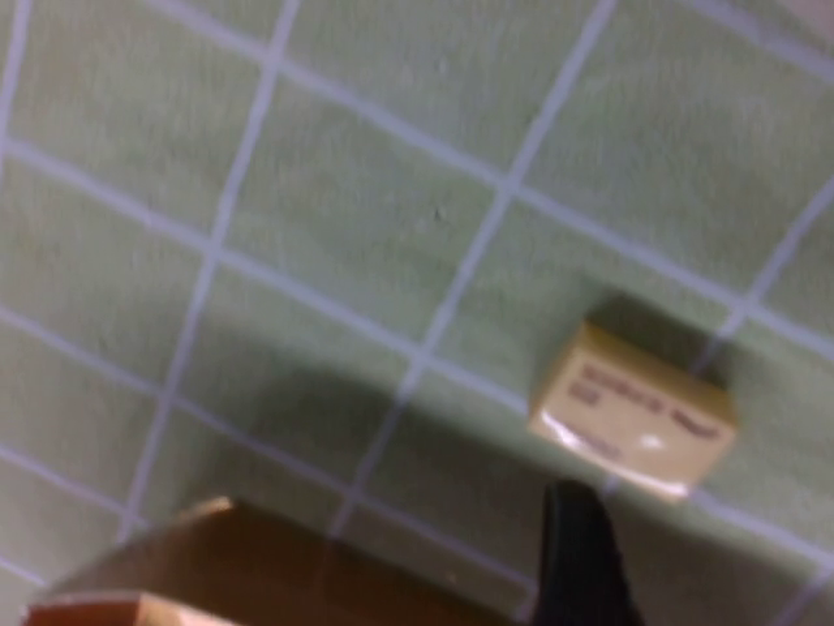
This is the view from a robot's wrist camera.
Operator: What does the brown box at column 644, row 420 measure across, in cm?
Robot: 2.3 cm.
Operator: Work out how long the brown box at column 644, row 420 is. Give it in cm.
Robot: 3.3 cm.
Operator: Along the viewing direction, how far away is the brown box at column 644, row 420, in cm?
Robot: 14.3 cm.
